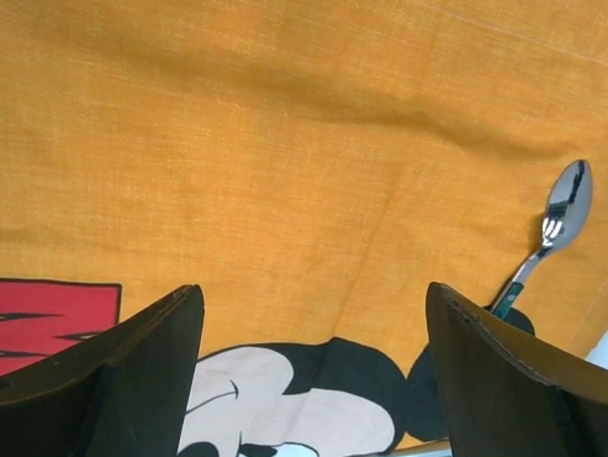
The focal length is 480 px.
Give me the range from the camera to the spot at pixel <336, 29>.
0.233 m
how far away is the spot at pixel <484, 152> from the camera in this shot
0.295 m
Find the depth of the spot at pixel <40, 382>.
0.075 m
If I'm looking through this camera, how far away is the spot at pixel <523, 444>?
0.078 m
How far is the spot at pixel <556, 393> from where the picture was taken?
0.067 m
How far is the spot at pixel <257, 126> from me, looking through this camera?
0.245 m
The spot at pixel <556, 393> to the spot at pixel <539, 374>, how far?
0.011 m
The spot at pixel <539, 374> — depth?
0.077 m
